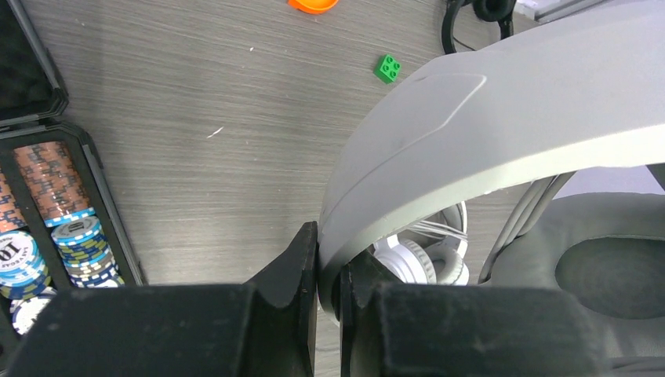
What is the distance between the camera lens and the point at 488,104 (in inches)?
2.93

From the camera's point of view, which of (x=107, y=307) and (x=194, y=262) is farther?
(x=194, y=262)

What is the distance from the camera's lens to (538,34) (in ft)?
0.262

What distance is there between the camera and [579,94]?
0.214 feet

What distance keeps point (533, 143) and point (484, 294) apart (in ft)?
0.145

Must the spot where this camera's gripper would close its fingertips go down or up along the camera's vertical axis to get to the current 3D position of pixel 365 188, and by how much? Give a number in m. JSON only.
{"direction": "up", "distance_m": 0.018}

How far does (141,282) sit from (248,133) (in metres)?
0.220

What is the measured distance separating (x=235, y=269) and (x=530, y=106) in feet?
1.438

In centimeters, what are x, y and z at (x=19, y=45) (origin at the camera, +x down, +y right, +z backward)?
(-12.1, -26.1, -28.0)

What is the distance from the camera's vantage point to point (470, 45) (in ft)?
2.121

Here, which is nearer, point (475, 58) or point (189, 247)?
point (475, 58)

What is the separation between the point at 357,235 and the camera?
3.56 inches

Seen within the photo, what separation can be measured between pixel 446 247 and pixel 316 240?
1.570ft

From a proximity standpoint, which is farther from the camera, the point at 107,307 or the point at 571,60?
the point at 571,60

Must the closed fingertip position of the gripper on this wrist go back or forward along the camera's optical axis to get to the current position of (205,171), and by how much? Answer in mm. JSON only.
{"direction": "forward", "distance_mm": 282}

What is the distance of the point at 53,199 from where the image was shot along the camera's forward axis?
0.307 metres

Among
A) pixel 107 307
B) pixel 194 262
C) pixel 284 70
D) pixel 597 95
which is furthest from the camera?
pixel 284 70

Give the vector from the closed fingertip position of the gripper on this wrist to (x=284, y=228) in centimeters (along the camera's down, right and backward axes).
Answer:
(3.6, -6.6, -33.5)

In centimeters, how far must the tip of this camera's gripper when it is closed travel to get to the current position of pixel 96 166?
31.0

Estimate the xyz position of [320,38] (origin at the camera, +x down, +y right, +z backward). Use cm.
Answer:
(-22.6, -1.8, -50.1)

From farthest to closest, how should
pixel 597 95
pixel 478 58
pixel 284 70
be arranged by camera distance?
1. pixel 284 70
2. pixel 478 58
3. pixel 597 95

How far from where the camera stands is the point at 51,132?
1.035ft

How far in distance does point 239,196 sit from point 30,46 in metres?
0.250

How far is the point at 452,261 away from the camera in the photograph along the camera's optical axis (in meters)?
0.533

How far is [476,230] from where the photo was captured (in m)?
0.674

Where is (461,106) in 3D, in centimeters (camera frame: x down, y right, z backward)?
(-2.0, 3.0, -7.9)

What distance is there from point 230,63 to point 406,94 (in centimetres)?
40.2
